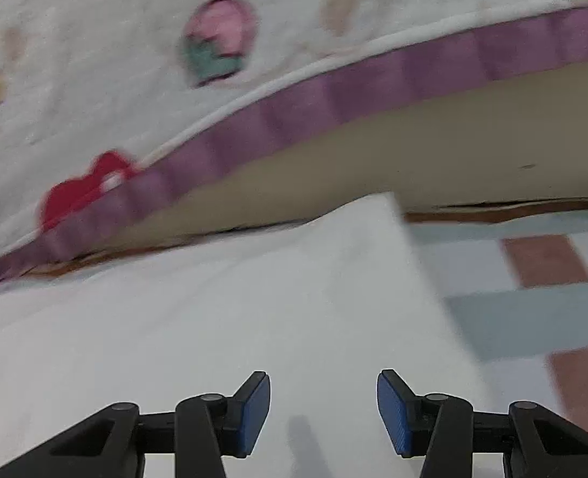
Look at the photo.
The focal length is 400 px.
I need to know: is the checked sheet over 20 centimetres from the camera? yes
